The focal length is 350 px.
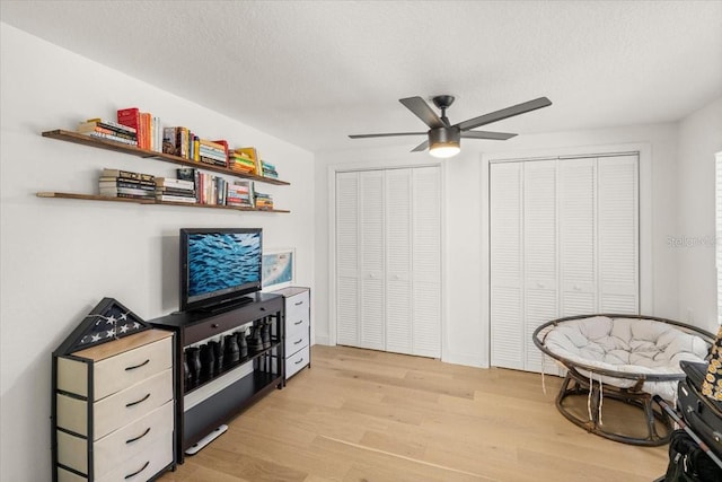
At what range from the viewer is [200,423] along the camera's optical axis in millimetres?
2551

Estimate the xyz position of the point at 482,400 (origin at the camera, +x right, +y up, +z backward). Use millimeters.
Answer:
(1092, -1432, -3105)

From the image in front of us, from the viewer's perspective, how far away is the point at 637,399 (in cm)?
257

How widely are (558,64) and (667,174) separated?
6.97ft

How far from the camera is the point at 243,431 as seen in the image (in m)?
2.61

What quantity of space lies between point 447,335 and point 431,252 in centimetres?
98

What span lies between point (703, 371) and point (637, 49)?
5.62 feet

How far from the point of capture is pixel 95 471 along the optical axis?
1735 millimetres

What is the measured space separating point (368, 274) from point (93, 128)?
123 inches

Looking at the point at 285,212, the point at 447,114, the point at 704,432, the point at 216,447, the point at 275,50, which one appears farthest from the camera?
the point at 285,212

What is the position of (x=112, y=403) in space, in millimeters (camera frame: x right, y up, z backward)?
(-1300, -849, -1803)

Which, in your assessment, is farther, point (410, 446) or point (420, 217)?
point (420, 217)

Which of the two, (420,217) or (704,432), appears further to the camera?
(420,217)

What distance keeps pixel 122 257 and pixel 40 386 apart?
796 mm

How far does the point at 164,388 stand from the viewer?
2.11m

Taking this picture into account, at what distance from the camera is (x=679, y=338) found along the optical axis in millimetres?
2818

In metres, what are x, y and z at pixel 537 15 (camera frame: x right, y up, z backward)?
(0.83, 1.07, -1.63)

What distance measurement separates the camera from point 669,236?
10.9 ft

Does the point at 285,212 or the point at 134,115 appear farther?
the point at 285,212

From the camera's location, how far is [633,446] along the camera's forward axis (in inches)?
95.8

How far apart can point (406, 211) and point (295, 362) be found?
212 cm

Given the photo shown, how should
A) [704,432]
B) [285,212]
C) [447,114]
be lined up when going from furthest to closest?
[285,212] > [447,114] > [704,432]

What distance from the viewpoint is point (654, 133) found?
10.9 feet
